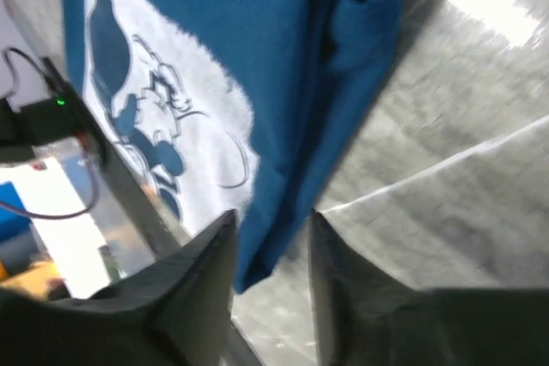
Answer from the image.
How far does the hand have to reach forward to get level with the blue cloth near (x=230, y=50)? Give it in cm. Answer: Around 5.8 centimeters.
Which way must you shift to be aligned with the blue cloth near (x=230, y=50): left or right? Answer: Left.
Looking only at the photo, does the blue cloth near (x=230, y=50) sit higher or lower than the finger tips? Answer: Higher.
